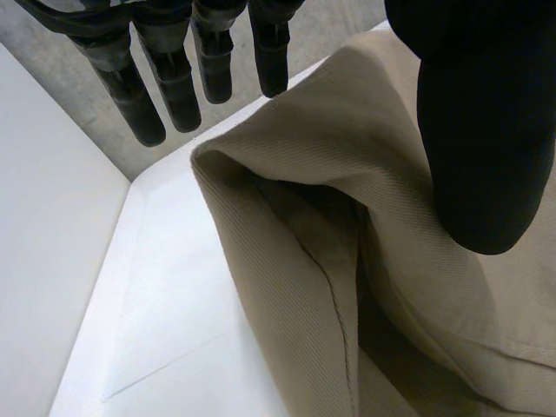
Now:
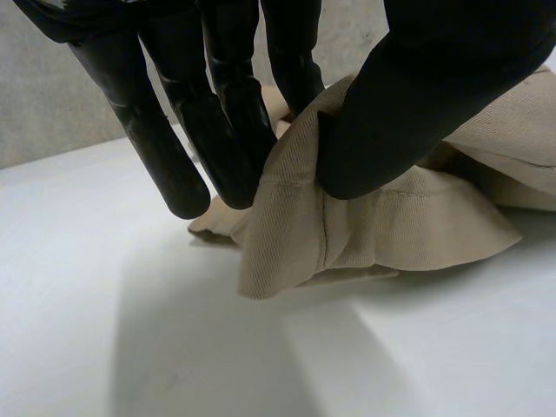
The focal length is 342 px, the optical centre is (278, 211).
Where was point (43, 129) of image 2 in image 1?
[172, 125]
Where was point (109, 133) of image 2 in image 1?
[219, 114]
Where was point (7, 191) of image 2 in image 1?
[170, 182]
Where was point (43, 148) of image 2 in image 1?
[175, 140]
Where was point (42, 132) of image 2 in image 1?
[171, 128]
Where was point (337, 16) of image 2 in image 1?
out of view
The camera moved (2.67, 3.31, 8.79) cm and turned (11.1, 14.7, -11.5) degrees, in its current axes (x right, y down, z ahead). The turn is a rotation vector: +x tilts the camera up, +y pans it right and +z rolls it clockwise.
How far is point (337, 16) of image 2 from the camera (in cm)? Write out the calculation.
In image 1: out of view, so can't triangulate
Estimated depth ~ 65.5 cm
